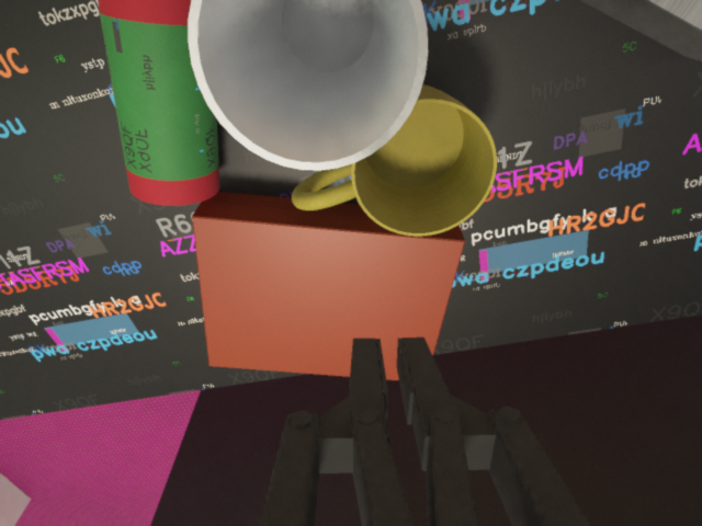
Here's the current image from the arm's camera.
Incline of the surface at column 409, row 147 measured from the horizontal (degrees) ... 0
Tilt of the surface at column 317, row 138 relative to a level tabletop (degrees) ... 84
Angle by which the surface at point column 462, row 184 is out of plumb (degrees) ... 6
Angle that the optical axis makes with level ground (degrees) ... 56
